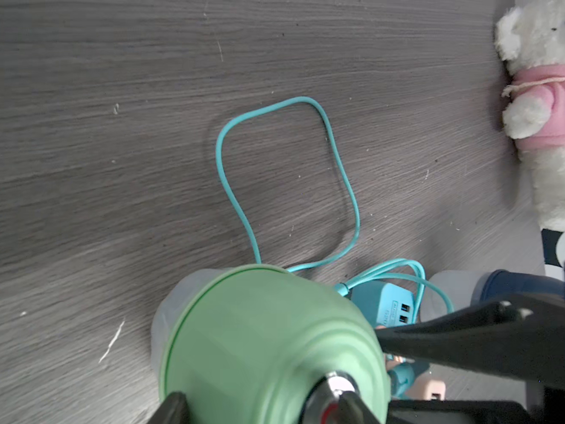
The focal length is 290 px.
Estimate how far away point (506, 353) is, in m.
0.093
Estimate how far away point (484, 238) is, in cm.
39.6
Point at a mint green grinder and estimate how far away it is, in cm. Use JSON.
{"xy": [263, 344], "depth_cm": 8.5}
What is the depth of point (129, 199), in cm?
16.3
